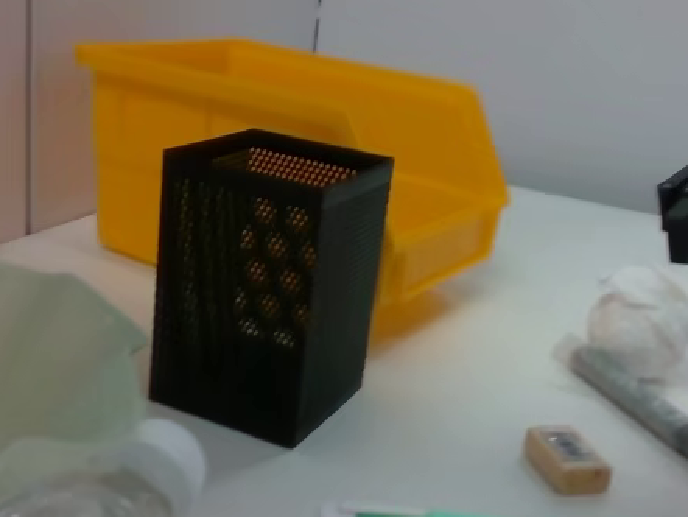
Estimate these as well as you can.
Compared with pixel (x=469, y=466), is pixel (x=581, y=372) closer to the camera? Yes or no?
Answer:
No.
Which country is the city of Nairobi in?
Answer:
Nairobi is in Kenya.
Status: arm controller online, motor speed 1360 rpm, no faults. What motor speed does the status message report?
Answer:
The reported motor speed is 1360 rpm.
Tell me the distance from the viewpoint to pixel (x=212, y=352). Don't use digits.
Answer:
Thirty-eight centimetres.
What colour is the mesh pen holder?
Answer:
It's black.
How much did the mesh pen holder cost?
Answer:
Can't tell from the photo.
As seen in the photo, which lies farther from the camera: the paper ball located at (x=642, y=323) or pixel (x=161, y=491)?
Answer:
The paper ball located at (x=642, y=323).
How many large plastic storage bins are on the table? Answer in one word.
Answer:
One
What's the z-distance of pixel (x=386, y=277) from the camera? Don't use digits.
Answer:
Forty-six centimetres.
